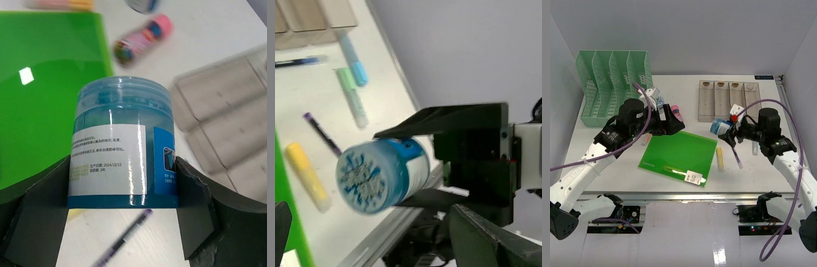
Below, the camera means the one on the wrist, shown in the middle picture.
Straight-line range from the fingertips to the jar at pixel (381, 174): 9.7 centimetres.
